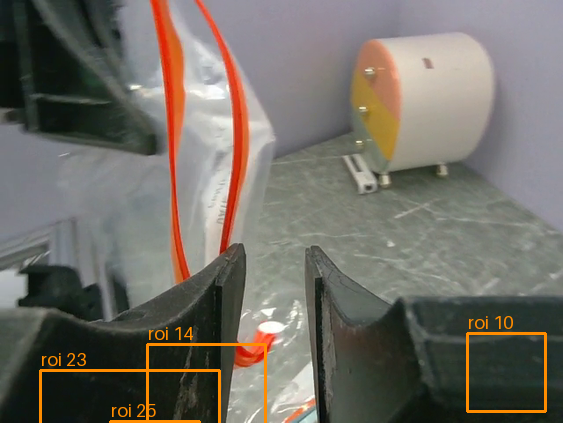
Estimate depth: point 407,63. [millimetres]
545

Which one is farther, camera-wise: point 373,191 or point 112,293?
point 373,191

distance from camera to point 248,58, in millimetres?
651

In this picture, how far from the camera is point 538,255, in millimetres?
569

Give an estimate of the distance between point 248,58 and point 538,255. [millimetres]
615

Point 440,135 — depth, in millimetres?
588

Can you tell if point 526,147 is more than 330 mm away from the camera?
Yes.

